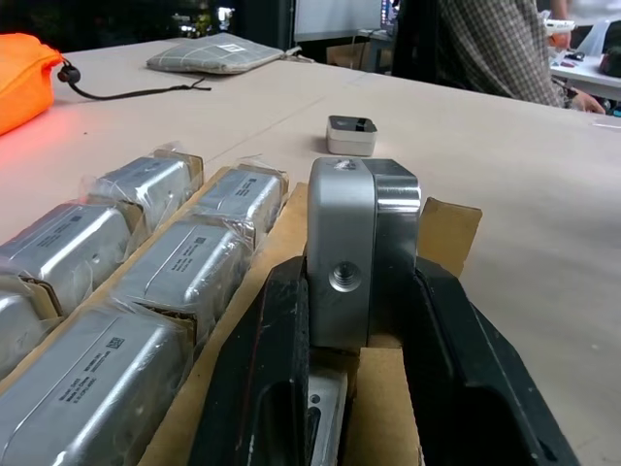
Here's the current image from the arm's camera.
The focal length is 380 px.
Between point (174, 339) and point (596, 353), the nearer to the camera turns out to be point (174, 339).
The camera depth at point (129, 196) is 0.15m.
The Euclidean distance from point (230, 147) to point (129, 196) measures 0.18m.
The camera is separated from point (320, 145) by 0.35m.
Measured from the camera, point (230, 147) is 0.32m away.
